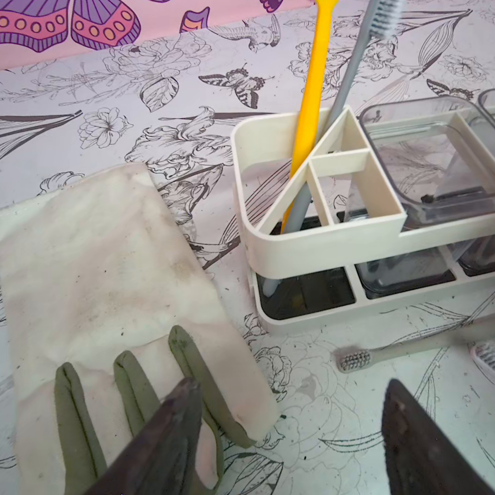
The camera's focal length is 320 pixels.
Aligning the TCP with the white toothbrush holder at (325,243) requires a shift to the right.
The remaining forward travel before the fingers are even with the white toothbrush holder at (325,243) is 5.7 cm.
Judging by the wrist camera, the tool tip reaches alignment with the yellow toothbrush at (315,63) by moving up.
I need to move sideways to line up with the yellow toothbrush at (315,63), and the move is 1.1 cm right.
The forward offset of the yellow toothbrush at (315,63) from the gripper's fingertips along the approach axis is 11.3 cm.
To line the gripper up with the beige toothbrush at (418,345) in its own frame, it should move 8.5 cm right and 8.1 cm down.
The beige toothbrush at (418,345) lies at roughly 21.4 cm from the camera.
